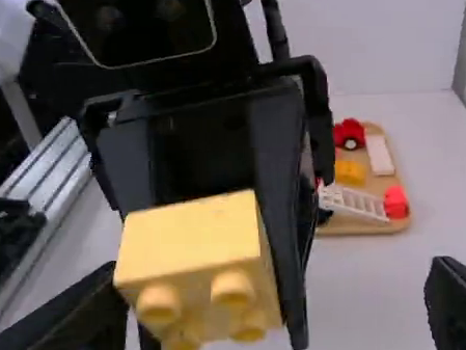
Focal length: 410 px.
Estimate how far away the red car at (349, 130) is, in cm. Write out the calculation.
Real span ≈ 5.8 cm
Edges: (349, 118), (349, 150)
Apparent span = 150 - 118 = 32 px
Distance from the camera = focal length · real span / apparent span = 410 · 5.8 / 32 = 74.3 cm
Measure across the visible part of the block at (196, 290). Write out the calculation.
Real span ≈ 3.3 cm
Edges: (180, 204), (206, 342)
Apparent span = √((206 - 180)² + (342 - 204)²) = 140 px
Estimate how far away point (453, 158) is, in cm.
66.8
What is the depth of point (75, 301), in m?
0.07
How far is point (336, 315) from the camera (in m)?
0.45
